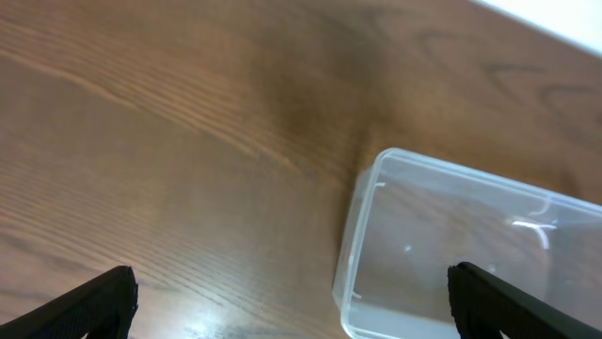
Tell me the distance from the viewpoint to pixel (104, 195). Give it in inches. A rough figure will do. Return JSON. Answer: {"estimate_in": 14}
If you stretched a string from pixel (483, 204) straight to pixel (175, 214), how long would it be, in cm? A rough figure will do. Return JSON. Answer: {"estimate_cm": 40}
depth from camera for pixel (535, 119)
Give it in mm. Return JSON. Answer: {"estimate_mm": 450}
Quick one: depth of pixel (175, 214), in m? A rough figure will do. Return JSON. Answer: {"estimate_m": 0.36}
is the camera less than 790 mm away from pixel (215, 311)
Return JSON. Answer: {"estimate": true}
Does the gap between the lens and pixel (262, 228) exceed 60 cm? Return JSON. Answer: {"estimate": false}
